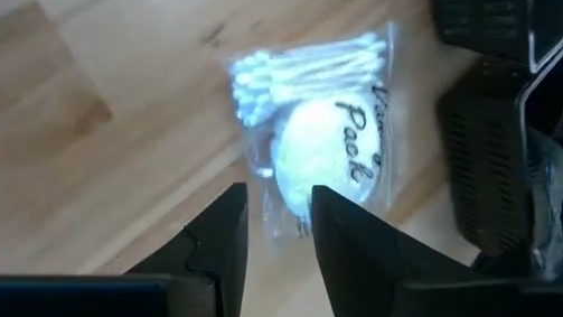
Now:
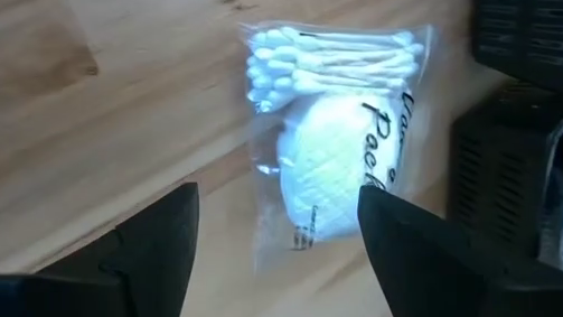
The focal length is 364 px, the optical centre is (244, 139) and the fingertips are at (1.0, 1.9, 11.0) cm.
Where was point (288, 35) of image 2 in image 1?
[260, 58]
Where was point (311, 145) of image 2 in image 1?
[297, 145]
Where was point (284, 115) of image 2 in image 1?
[273, 124]
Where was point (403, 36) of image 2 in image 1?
[366, 37]
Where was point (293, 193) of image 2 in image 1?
[289, 188]
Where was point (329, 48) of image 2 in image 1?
[300, 62]
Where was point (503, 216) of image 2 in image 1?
[500, 181]
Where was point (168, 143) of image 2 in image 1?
[179, 163]
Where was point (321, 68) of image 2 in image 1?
[296, 80]
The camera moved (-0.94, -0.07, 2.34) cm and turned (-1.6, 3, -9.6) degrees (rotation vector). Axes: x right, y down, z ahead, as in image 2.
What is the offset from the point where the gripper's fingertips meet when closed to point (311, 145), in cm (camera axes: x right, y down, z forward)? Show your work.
Match in image 1: (297, 145)
Lens distortion: small
With the camera's turn undone = (297, 145) rotated by (1.6, -3, 9.6) degrees = (277, 142)
Parallax in x = 277 - 311 = -34 px
Pixels from centre = 277 - 244 = 33 px
Depth = (focal length * move right - pixels from centre * move ahead) / parallax = (364 * (-0.94) - 33 * 2.34) / (-34) = (-342.16 - 77.22) / (-34) = -419.38 / (-34) = 12.3 cm
Right of the camera = (x - centre x) * depth / focal length = (311 - 244) * 12.3 / 364 = 2.3 cm
Down from the camera = (y - centre y) * depth / focal length = (145 - 139) * 12.3 / 364 = 0.2 cm
From the fingertips = (right, down, depth) - fingertips = (2.3, 0.2, 12.3) - (1.0, 1.9, 11.0) = (1.3, -1.7, 1.3) cm
Between the fingers? no
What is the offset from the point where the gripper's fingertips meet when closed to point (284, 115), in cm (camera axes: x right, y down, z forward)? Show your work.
Match in image 1: (273, 124)
Lens distortion: small
With the camera's turn undone = (273, 124) rotated by (1.6, -3, 9.6) degrees = (257, 117)
Parallax in x = 257 - 284 = -27 px
Pixels from centre = 257 - 244 = 13 px
Depth = (focal length * move right - pixels from centre * move ahead) / parallax = (364 * (-0.94) - 13 * 2.34) / (-27) = (-342.16 - 30.42) / (-27) = -372.58 / (-27) = 13.8 cm
Right of the camera = (x - centre x) * depth / focal length = (284 - 244) * 13.8 / 364 = 1.5 cm
Down from the camera = (y - centre y) * depth / focal length = (115 - 139) * 13.8 / 364 = -0.9 cm
From the fingertips = (right, down, depth) - fingertips = (1.5, -0.9, 13.8) - (1.0, 1.9, 11.0) = (0.5, -2.8, 2.8) cm
Between the fingers? no
